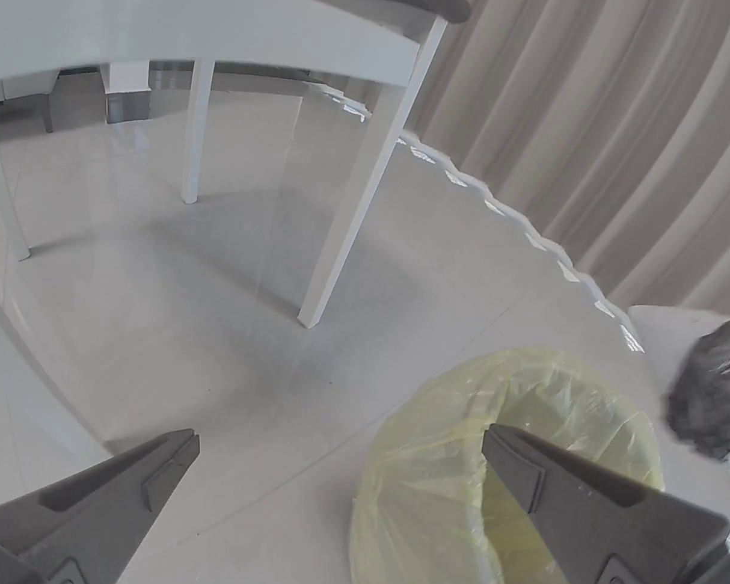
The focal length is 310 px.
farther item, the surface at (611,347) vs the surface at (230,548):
surface at (611,347)
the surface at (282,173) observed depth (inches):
30.8
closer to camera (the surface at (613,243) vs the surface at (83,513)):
surface at (83,513)
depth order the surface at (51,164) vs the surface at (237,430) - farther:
surface at (51,164)
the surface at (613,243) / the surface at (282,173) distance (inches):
46.1
